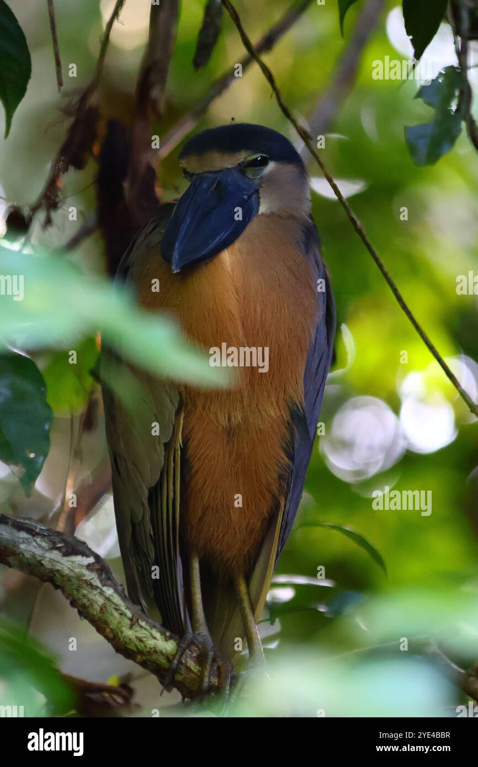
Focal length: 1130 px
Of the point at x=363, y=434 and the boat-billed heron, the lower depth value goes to the boat-billed heron.
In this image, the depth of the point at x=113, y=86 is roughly 0.808 m.
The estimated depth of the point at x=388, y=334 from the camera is 0.886 m.
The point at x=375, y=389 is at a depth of 0.878 m.
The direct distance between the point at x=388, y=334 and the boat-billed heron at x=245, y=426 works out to 0.198 m.
